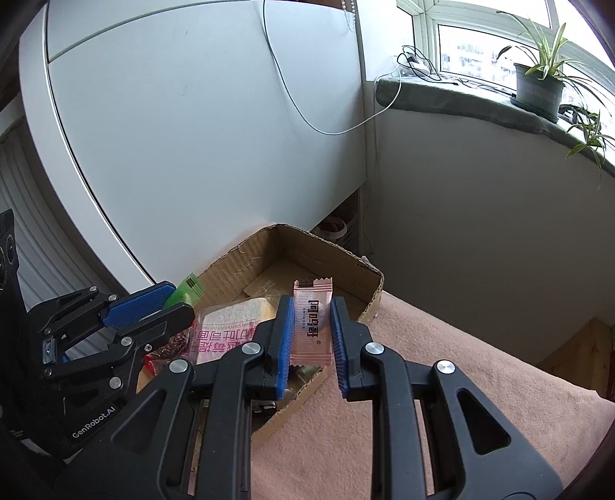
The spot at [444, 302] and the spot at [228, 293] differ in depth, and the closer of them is the spot at [228, 293].
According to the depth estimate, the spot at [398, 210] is 70 cm from the camera.
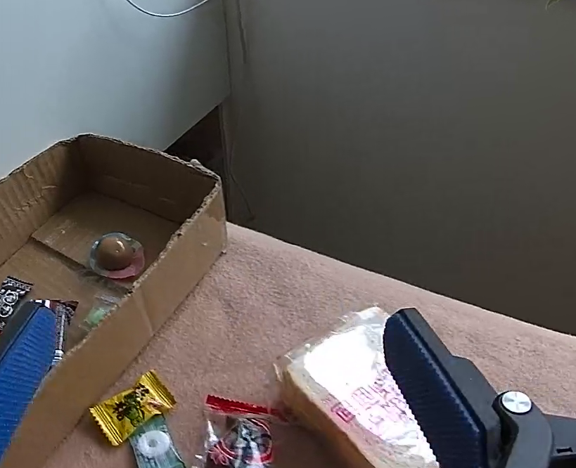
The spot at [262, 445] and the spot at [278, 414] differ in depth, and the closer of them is the spot at [262, 445].
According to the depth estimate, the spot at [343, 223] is 89 cm from the camera.
